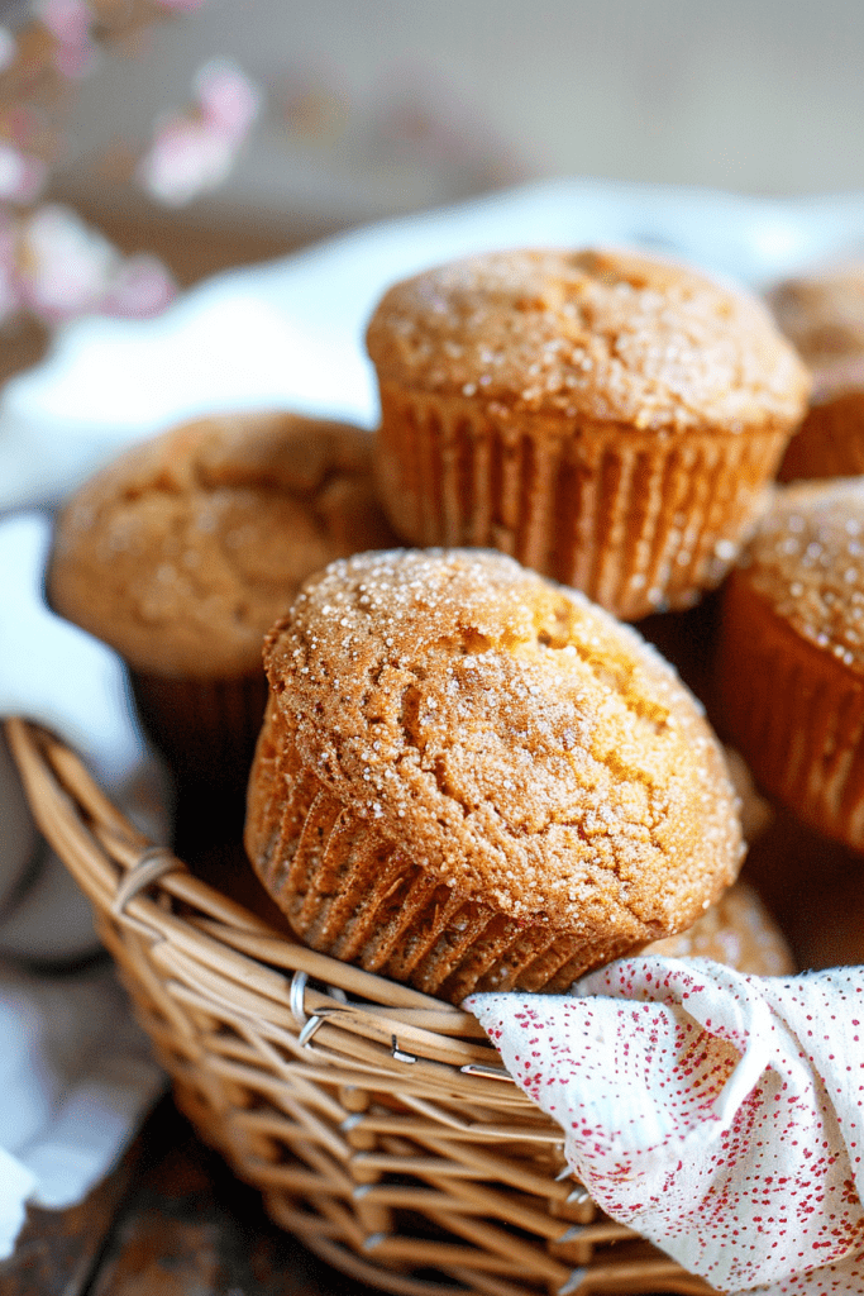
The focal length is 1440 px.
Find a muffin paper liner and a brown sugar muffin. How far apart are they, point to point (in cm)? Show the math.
Muffin paper liner: at (576, 495), depth ≈ 24.3 cm
Brown sugar muffin: at (480, 775), depth ≈ 19.7 cm
Gap across the image ≈ 4.7 cm
Depth gap = 24.3 - 19.7 = 4.6 cm
Distance = sqrt(gap across the image^2 + depth gap^2) = sqrt(4.7^2 + 4.6^2) = 6.6 cm
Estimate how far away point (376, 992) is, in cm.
20.0
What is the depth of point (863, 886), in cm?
25.4
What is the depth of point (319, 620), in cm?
20.7
